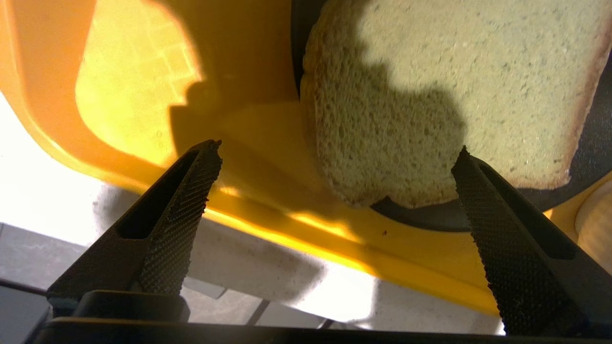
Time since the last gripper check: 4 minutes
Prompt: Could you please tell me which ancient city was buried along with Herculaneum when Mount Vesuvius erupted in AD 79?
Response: The ancient city of Pompeii was buried in that eruption.

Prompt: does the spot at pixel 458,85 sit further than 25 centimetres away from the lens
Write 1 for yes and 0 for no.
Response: 0

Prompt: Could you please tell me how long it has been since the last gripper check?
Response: It has been 4 minutes since the last gripper check.

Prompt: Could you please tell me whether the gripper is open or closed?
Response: The gripper is open, with its two fingers spread apart.

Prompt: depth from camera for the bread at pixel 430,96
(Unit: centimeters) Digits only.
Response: 12.9

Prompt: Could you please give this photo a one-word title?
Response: Bread

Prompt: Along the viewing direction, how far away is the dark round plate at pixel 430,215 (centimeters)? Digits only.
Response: 15.8

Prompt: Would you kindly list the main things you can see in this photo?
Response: I can see sliced bread on a dark plate, an orange-yellow tray, a white surface and two black gripper fingers.

